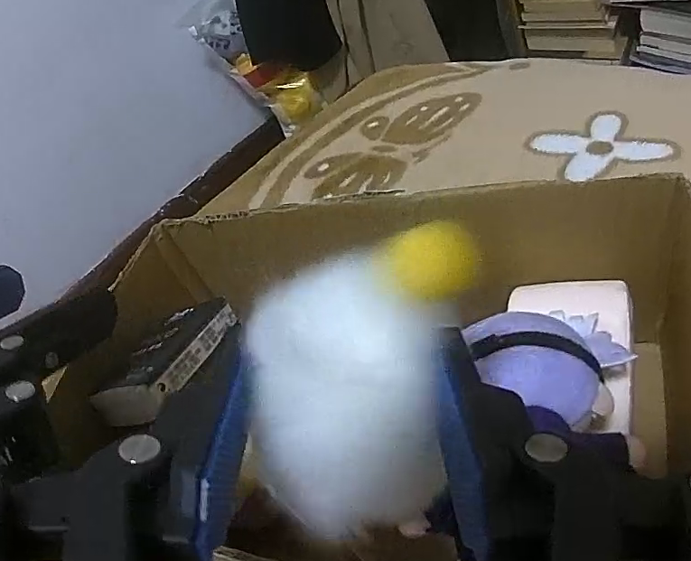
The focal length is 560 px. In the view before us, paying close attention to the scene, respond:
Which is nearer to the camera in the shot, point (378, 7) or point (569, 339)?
point (569, 339)

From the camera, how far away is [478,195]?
207mm

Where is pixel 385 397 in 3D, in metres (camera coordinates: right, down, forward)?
(0.007, 0.021, 0.098)

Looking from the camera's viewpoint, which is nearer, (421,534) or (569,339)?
(421,534)

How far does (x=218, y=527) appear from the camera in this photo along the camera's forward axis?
0.071m

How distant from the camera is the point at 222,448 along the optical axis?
0.079 m

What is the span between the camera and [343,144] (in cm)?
51.0

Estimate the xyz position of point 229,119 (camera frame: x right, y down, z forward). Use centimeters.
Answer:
(-28.2, -38.5, 129.1)

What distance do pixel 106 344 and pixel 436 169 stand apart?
279mm

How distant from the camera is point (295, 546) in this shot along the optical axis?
9.29 inches

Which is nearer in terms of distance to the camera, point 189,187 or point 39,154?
point 39,154

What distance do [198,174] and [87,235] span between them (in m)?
0.309

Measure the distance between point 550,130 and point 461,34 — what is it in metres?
0.780

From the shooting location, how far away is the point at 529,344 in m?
0.163

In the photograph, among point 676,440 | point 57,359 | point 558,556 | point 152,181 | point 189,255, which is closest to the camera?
point 558,556

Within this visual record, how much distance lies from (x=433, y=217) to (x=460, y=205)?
13 millimetres

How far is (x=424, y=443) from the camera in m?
0.099

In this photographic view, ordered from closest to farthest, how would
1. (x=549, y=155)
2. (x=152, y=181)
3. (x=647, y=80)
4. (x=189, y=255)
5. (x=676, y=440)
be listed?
(x=676, y=440) < (x=189, y=255) < (x=549, y=155) < (x=647, y=80) < (x=152, y=181)

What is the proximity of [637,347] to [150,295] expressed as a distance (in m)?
0.241

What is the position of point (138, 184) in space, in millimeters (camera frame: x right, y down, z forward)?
(-469, -207, 1188)

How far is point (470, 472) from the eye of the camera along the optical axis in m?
0.076

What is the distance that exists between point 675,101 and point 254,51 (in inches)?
35.19

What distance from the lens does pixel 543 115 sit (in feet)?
1.381
